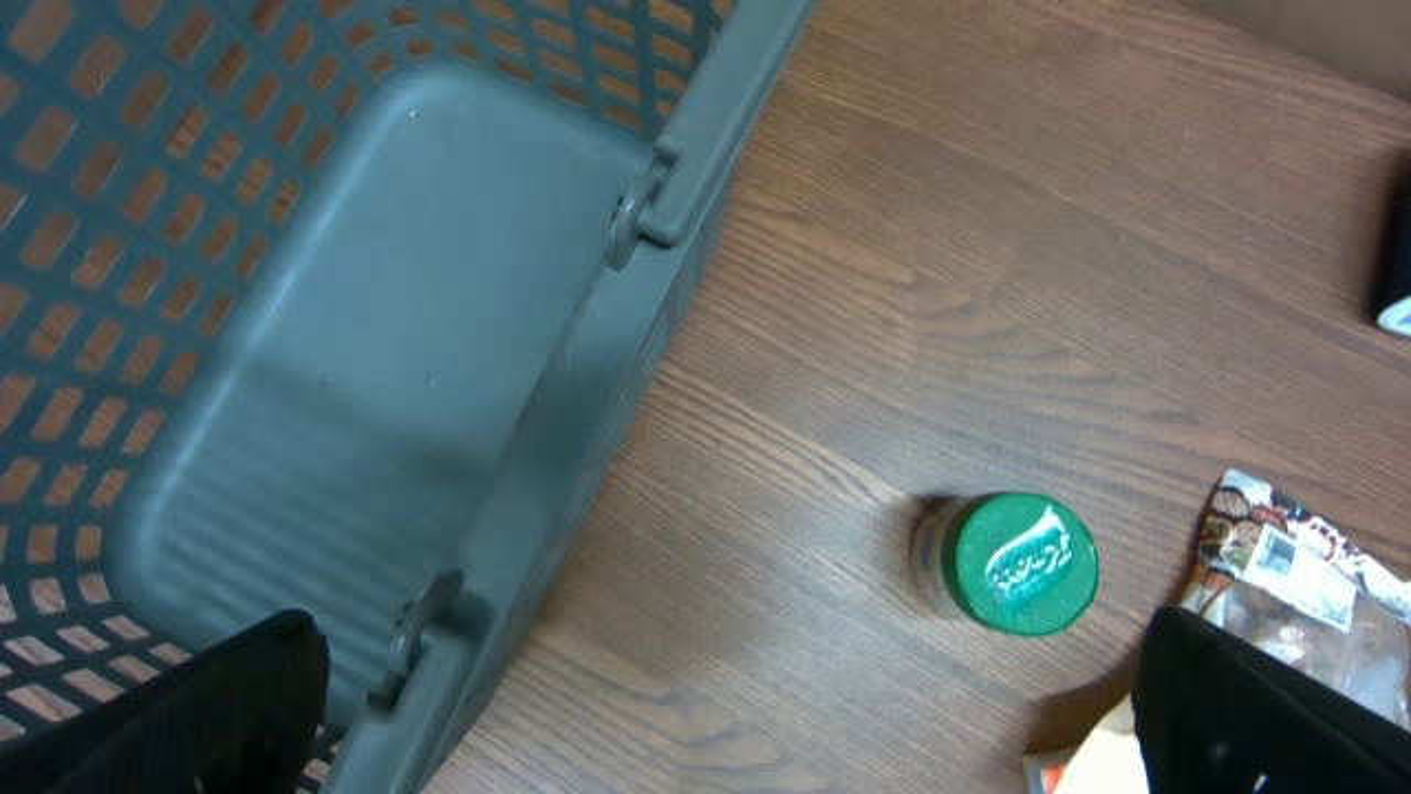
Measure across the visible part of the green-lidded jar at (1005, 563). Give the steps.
Actual size ≈ 6.2 cm
Opposite edges: (1005, 492), (1005, 631)
Size in the image = 631 - 492 = 139 px
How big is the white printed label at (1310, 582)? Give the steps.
Actual size ≈ 6.0 cm
Opposite edges: (1254, 551), (1352, 606)
Size in the image = sqrt((1352 - 1254)^2 + (606 - 551)^2) = 112 px
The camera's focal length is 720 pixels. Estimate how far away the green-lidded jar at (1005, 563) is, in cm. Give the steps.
Distance = focal length * actual size / size in the image = 720 * 6.2 / 139 = 32.1 cm
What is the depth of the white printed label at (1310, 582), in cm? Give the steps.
Distance = focal length * actual size / size in the image = 720 * 6.0 / 112 = 38.6 cm
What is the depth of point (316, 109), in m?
0.406
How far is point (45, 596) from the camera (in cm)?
36.7
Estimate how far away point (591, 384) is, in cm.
15.2
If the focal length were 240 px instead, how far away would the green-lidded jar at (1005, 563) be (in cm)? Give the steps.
Distance = focal length * actual size / size in the image = 240 * 6.2 / 139 = 10.7 cm
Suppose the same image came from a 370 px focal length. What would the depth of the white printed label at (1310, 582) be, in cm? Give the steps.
Distance = focal length * actual size / size in the image = 370 * 6.0 / 112 = 19.8 cm
